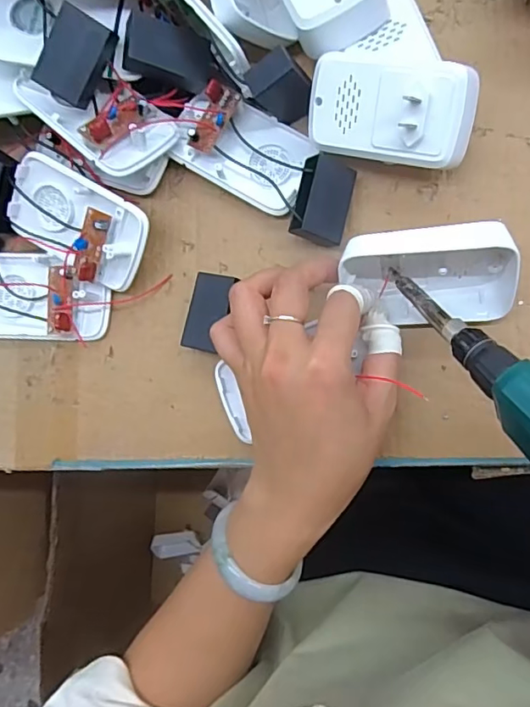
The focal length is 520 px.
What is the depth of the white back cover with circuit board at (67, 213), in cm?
32.6
